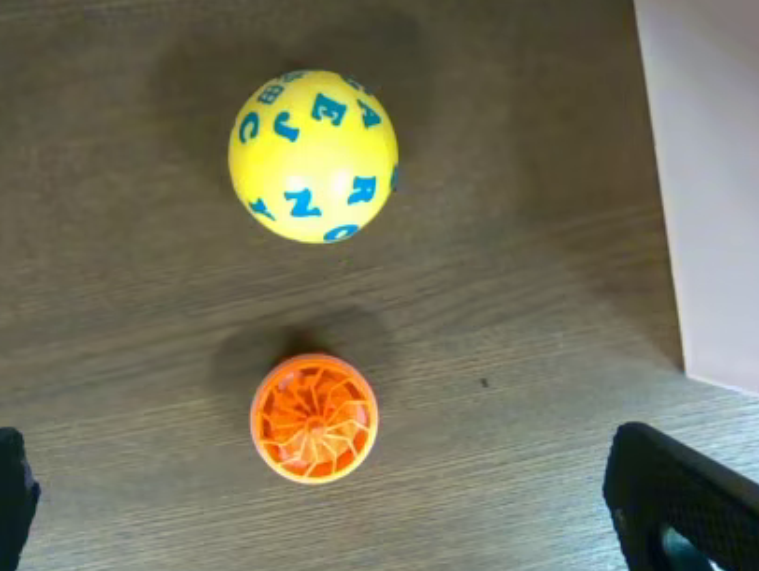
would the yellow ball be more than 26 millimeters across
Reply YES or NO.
YES.
